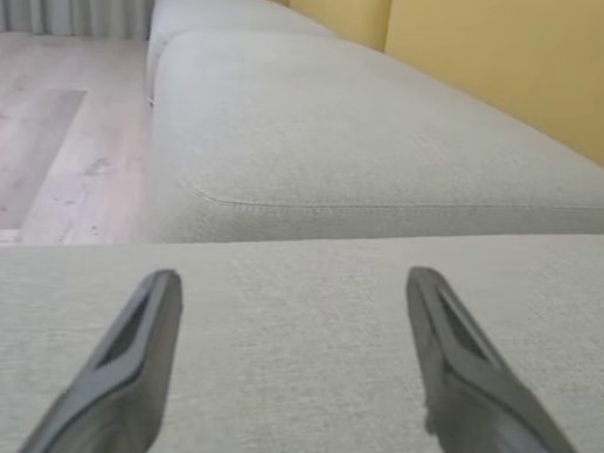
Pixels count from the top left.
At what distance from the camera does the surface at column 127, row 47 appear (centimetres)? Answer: 308.6
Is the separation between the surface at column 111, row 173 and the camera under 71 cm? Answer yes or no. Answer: no
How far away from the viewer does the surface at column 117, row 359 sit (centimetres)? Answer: 8.2
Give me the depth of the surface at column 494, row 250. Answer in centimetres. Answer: 39.1
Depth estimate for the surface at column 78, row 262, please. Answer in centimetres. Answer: 32.2
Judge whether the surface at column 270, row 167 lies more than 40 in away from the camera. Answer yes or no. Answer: no
